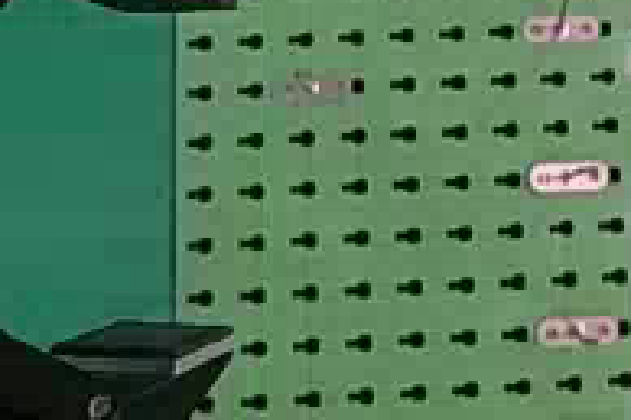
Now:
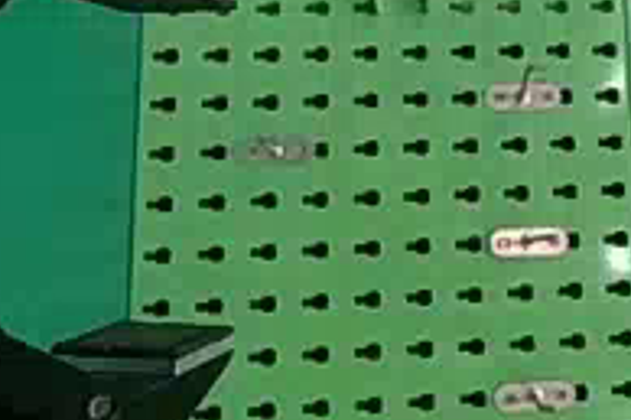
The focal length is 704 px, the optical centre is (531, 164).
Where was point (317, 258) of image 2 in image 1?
[355, 195]
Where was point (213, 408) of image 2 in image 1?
[257, 343]
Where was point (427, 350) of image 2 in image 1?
[468, 285]
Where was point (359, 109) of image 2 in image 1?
[395, 44]
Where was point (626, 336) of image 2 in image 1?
out of view
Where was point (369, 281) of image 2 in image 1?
[408, 217]
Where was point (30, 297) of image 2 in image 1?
[79, 235]
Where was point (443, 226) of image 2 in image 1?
[482, 161]
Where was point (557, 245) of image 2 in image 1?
[598, 180]
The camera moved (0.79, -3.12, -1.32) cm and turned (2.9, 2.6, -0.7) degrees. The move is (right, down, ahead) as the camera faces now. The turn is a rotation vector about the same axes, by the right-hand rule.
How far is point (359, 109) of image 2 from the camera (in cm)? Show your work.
Match in image 1: (395, 44)
Lens distortion: small
Without the rotation = (395, 44) rotated by (-2.9, -2.6, 0.7) degrees = (364, 78)
Shift in y = 78 − 109 = -31 px
Pixels from centre = 78 − 164 = -86 px
Depth = (focal length × move down − pixels from centre × move ahead) / shift = (704 × (-3.12) − (-86) × (-1.32)) / (-31) = (-2196.48 − 113.52) / (-31) = -2310 / (-31) = 74.5 cm
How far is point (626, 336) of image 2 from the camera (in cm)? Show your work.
Match in image 1: out of view, so can't triangulate
Estimated depth ≈ 74.8 cm
